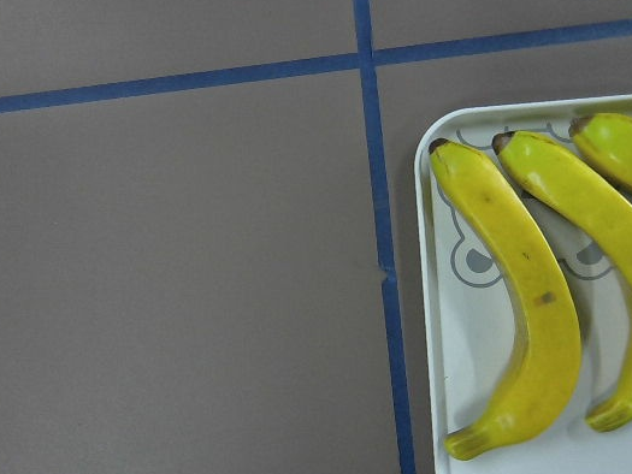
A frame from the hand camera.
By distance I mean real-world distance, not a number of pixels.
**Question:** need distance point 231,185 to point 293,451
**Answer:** 17.9 cm.

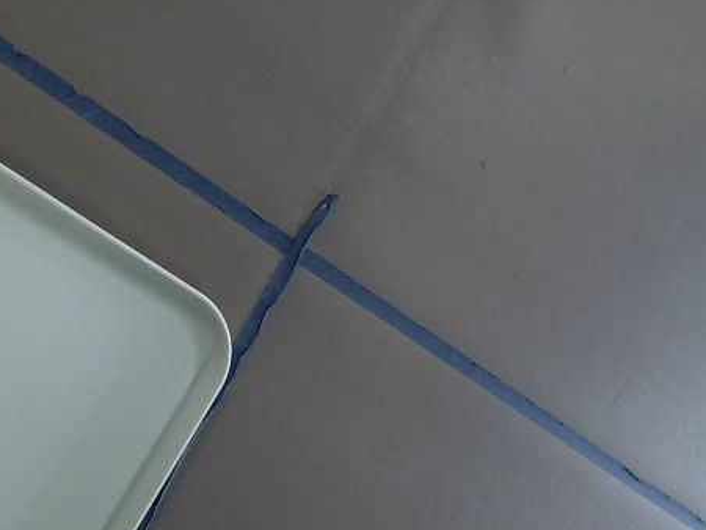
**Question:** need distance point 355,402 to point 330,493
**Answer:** 5.1 cm.

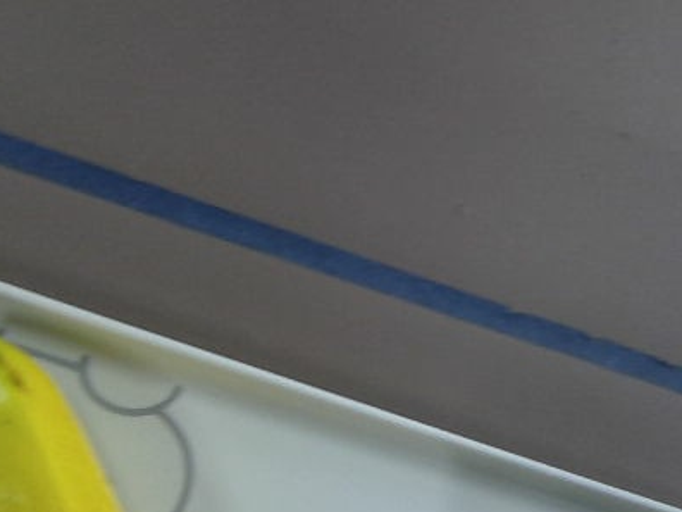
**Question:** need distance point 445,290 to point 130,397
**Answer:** 9.9 cm.

